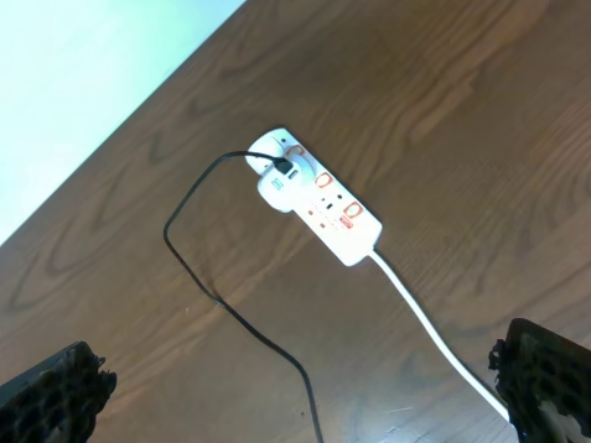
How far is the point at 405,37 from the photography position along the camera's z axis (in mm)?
536

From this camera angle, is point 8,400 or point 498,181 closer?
point 8,400

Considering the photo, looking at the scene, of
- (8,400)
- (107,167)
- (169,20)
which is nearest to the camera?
(8,400)

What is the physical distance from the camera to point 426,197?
490 millimetres

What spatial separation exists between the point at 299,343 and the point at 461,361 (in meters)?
0.187

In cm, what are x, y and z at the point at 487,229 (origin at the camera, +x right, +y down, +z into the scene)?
(22.1, 0.9, 46.5)

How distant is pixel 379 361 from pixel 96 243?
44.7 centimetres

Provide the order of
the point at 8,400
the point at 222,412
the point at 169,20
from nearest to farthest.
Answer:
the point at 8,400 < the point at 222,412 < the point at 169,20

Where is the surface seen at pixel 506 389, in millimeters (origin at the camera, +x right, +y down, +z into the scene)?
(44, 35, 85)

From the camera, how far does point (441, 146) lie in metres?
0.496

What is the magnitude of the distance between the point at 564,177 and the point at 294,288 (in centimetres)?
33.7

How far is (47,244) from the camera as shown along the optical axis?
0.634 meters

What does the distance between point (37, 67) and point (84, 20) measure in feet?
0.271

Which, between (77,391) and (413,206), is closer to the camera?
(77,391)

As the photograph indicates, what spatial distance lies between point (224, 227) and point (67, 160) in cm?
28.8

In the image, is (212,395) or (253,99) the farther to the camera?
(253,99)

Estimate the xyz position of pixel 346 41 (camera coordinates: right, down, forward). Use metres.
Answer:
(0.071, -0.251, 0.558)

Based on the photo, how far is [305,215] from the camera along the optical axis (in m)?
0.501

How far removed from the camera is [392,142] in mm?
514

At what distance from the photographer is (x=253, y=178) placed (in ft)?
1.829

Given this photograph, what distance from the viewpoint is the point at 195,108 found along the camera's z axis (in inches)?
23.85

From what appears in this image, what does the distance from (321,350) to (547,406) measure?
43.8 cm

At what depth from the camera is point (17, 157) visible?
1.834ft
